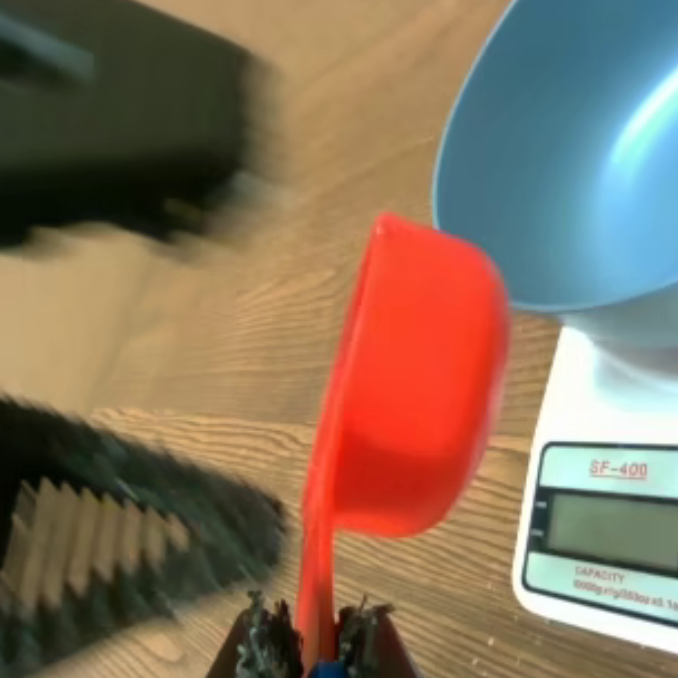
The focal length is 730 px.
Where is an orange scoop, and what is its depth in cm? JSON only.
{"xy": [415, 382], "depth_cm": 11.7}
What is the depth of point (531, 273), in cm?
25.3
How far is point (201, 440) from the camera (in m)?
0.583
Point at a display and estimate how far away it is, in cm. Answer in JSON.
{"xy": [614, 529], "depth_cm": 24.1}
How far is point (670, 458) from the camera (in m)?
0.233
